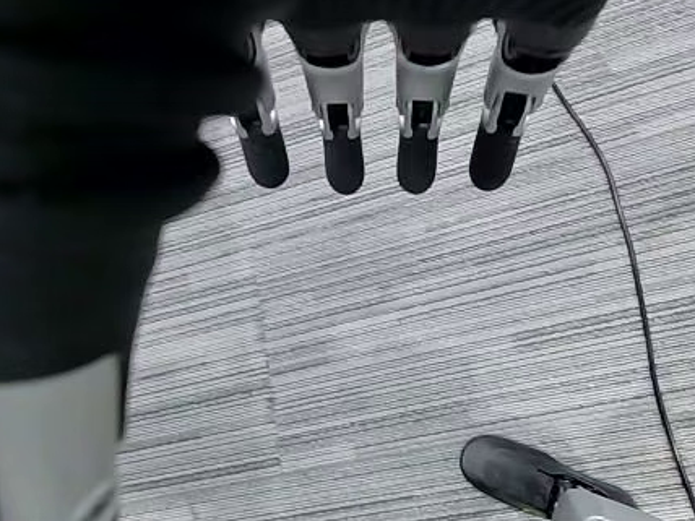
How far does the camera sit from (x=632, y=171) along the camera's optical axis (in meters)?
0.565

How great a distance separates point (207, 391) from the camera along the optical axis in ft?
2.198

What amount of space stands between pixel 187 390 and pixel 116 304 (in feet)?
2.159

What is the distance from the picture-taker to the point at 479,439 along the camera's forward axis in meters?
0.543

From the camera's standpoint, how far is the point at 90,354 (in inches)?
2.73

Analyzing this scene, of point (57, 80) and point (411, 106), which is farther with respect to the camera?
point (411, 106)

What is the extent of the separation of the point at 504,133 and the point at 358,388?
49.3 cm

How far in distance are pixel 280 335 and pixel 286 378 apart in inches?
2.18

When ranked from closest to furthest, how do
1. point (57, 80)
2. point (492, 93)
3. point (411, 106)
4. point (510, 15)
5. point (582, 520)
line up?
point (57, 80)
point (510, 15)
point (492, 93)
point (411, 106)
point (582, 520)

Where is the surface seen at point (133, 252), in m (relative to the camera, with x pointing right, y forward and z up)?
(-0.027, 0.067, 0.001)

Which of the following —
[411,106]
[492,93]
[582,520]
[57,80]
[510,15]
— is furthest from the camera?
[582,520]

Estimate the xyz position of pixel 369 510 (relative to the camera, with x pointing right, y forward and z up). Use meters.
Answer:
(0.026, 0.582, -0.288)

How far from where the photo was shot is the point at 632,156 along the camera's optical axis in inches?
22.36

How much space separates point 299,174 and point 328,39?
0.557 meters

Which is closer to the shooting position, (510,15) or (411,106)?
(510,15)

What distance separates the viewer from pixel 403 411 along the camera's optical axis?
0.588m

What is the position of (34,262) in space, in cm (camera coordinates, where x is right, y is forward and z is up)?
(-3.5, 6.0, 0.0)

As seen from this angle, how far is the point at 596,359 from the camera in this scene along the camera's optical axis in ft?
1.770

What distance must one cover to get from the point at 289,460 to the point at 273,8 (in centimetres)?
62.0

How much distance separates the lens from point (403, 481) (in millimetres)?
575

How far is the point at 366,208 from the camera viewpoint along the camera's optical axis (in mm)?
649

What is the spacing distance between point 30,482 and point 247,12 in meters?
0.068

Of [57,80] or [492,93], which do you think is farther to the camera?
[492,93]
